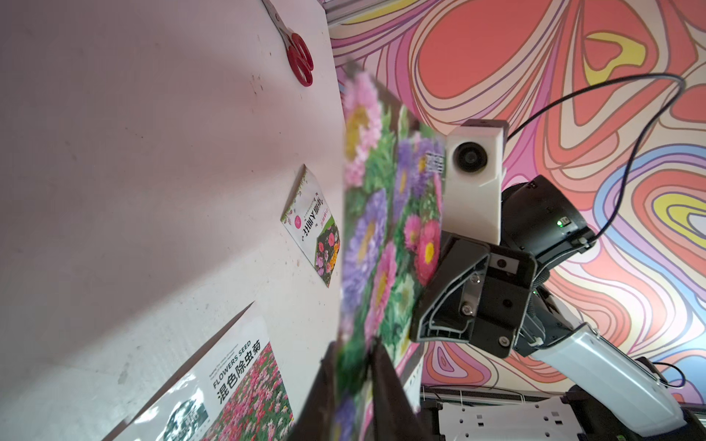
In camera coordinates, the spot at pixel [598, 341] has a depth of 28.7 centimetres.
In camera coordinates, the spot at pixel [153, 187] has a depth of 15.4 centimetres.
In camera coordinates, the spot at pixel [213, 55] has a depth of 21.3 centimetres.
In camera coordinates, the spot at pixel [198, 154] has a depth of 18.8 centimetres.
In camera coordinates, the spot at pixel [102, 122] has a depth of 13.2 centimetres.
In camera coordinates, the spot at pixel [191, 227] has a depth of 17.7 centimetres.
